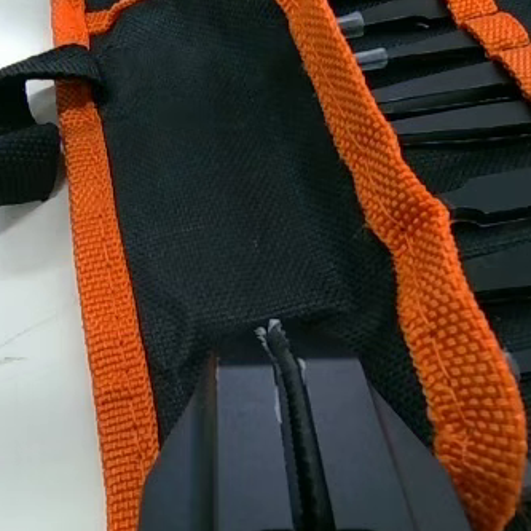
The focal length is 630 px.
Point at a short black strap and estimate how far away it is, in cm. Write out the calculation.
Location: (2, 155)
Endpoints: (15, 64), (32, 200)
Apparent size = √((32 - 15)² + (200 - 64)²) = 137 px
Actual size ≈ 2.8 cm
Distance from the camera = focal length × actual size / apparent size = 630 × 2.8 / 137 = 12.9 cm
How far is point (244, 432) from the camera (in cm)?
6.7
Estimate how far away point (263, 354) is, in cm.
8.5
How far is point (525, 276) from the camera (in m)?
0.099
